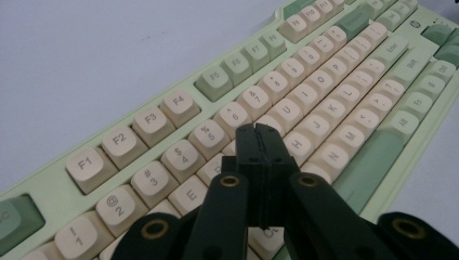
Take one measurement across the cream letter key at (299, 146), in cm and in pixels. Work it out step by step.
Real span ≈ 1.7 cm
Opposite edges: (290, 134), (307, 156)
Span in pixels = sqrt((307 - 290)^2 + (156 - 134)^2) = 28 px
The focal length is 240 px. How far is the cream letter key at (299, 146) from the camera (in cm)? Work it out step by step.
Distance = focal length * real span / span in pixels = 240 * 1.7 / 28 = 14.6 cm
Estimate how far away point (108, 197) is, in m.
0.113
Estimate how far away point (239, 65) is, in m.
0.161
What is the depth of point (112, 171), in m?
0.125
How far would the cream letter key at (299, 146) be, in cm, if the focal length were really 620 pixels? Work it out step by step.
Distance = focal length * real span / span in pixels = 620 * 1.7 / 28 = 37.6 cm
